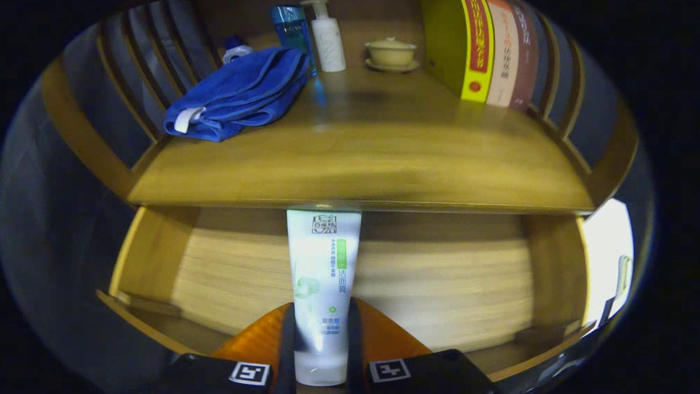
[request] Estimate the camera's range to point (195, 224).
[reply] About 31.6 cm
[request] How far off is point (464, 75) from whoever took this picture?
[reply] About 22.9 cm
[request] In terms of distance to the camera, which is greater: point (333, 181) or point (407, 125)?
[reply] Point (407, 125)
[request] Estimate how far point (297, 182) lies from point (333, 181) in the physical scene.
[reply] About 3.2 cm
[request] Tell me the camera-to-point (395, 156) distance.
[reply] About 19.8 cm
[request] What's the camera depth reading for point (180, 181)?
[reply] About 20.8 cm
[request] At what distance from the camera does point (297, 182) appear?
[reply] About 18.9 cm
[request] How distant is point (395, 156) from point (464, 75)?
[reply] About 19.6 cm
